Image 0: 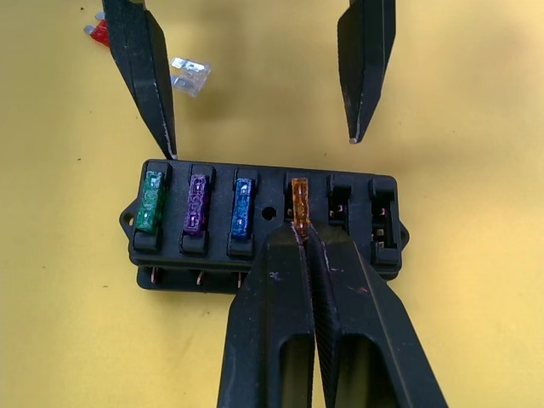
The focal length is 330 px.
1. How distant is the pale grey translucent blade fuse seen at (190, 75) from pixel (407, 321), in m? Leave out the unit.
0.135
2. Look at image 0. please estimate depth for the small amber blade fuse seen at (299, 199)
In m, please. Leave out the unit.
0.110
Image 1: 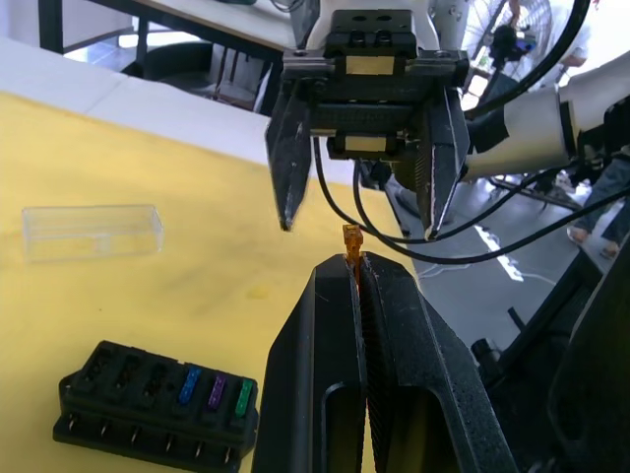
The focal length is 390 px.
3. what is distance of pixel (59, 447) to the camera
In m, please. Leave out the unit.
0.200
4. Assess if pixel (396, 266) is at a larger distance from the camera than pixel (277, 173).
no
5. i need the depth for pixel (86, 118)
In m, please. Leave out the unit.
0.502
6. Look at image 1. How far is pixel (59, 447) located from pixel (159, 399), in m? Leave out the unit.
0.056
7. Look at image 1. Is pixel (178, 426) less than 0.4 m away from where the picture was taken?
yes
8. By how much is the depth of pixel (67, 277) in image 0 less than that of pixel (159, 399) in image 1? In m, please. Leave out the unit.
0.077
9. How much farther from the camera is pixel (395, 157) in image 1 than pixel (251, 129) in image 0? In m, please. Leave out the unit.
0.030
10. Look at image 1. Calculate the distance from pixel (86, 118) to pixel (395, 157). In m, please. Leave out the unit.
0.474
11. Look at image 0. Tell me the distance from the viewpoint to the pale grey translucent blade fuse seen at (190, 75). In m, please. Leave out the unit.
0.152
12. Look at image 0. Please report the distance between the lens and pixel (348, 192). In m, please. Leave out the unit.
0.118
